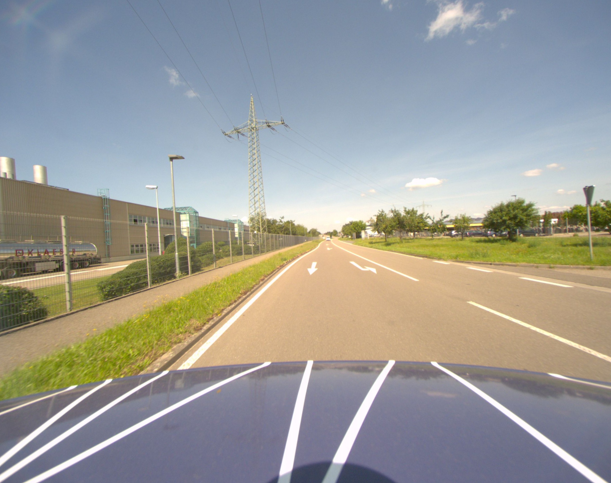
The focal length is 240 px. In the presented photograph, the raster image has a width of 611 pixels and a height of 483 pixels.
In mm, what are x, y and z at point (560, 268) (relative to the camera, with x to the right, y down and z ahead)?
(9876, 1042, 9115)

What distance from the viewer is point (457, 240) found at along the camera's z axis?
3102 cm

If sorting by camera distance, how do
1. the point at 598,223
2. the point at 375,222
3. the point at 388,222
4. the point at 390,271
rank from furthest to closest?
1. the point at 375,222
2. the point at 388,222
3. the point at 598,223
4. the point at 390,271

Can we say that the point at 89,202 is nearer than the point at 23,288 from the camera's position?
No

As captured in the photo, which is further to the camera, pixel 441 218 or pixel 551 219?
pixel 551 219

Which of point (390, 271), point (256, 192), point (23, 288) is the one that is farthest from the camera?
point (256, 192)

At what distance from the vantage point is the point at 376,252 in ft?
74.5

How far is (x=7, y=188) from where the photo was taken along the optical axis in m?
26.3

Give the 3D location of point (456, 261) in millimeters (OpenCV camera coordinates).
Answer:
(9131, 1196, 14357)

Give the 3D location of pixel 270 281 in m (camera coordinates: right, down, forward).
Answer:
(-1.34, 1.53, 9.37)

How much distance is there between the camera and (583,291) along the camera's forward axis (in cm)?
668

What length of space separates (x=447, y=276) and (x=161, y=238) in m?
10.9

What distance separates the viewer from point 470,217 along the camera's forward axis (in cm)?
2908

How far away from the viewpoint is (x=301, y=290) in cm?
766

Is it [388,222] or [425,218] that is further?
[425,218]

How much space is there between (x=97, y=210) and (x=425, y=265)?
4539cm

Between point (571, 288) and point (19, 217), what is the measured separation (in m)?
44.4

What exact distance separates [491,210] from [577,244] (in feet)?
23.7

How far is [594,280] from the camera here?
7.54m

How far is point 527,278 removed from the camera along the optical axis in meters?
8.63

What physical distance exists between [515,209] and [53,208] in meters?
51.4

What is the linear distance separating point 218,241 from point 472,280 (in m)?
12.0

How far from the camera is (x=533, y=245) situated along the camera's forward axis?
56.6ft
